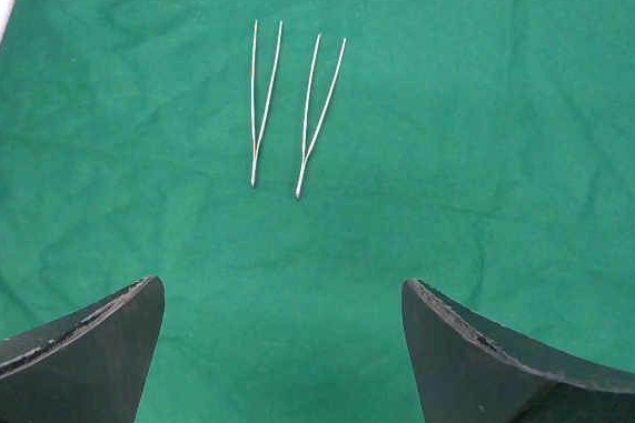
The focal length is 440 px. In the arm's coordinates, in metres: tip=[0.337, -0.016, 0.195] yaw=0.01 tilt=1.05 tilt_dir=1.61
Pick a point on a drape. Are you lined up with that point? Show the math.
Drape: pixel (445, 133)
Going straight down, the gripper lands at: (305, 300)
Offset right in the image ≈ 0.106 m
Offset up in the image ≈ 0.127 m
Image right, in the arm's axes = (cos(yaw), sin(yaw)) = (cos(0.01), sin(0.01)) = (1.000, 0.010)
Image up, in the arm's axes = (-sin(yaw), cos(yaw)) = (-0.010, 1.000)
Move = offset right * image right + offset up * image up = 0.106 * (1.000, 0.010) + 0.127 * (-0.010, 1.000) = (0.105, 0.128) m
Target = tip + move = (0.337, -0.016) + (0.105, 0.128) = (0.442, 0.112) m
Distance to move = sqrt(0.105^2 + 0.128^2) = 0.166 m
Lined up (within 0.02 m)? 0.166 >= 0.02, so no
